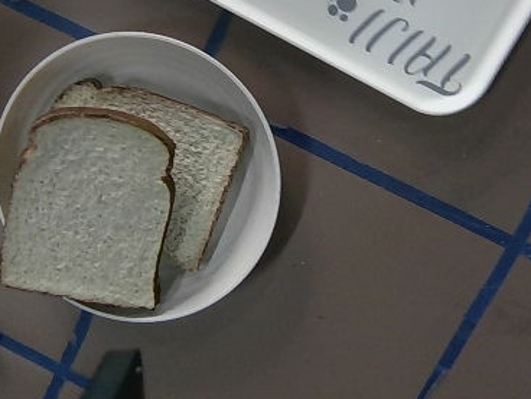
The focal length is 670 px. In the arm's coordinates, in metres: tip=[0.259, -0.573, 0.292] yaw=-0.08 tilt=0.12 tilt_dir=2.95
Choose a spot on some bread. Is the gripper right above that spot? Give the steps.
Bread: at (93, 194)
Spot straight below the gripper: (366, 168)
Error right in the picture: about -0.176 m
Error up in the picture: about -0.009 m
Picture right, in the arm's axes = (cos(yaw), sin(yaw)) = (cos(-0.08), sin(-0.08)) = (0.997, -0.080)
Picture up, in the arm's axes = (-sin(yaw), cos(yaw)) = (0.080, 0.997)
Move = error right * picture right + error up * picture up = -0.176 * (0.997, -0.080) + (-0.009) * (0.080, 0.997) = (-0.176, 0.005) m
Goal = tip + move = (0.259, -0.573) + (-0.176, 0.005) = (0.083, -0.568) m
Length of the move = sqrt((-0.176)^2 + 0.005^2) = 0.176 m
Lined up (within 0.02 m)? 0.176 >= 0.02, so no
